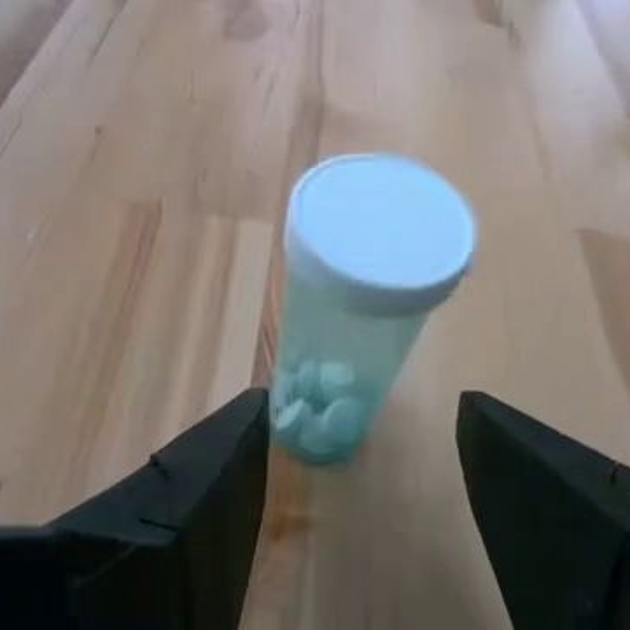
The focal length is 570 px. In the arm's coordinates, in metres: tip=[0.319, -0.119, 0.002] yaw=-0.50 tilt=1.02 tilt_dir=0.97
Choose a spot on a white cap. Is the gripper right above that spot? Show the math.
White cap: at (382, 230)
Where the gripper would land: (374, 418)
Gap right in the image ~ -0.009 m
Gap up in the image ~ 0.004 m
Image right, in the arm's axes = (cos(yaw), sin(yaw)) = (cos(-0.50), sin(-0.50)) = (0.878, -0.479)
Image up, in the arm's axes = (-sin(yaw), cos(yaw)) = (0.479, 0.878)
Move = gap right * image right + gap up * image up = -0.009 * (0.878, -0.479) + 0.004 * (0.479, 0.878) = (-0.006, 0.008) m
Target = tip + move = (0.319, -0.119) + (-0.006, 0.008) = (0.313, -0.111) m
Distance to move = sqrt((-0.006)**2 + 0.008**2) = 0.010 m
Lined up (within 0.02 m)? 0.010 < 0.02, so yes
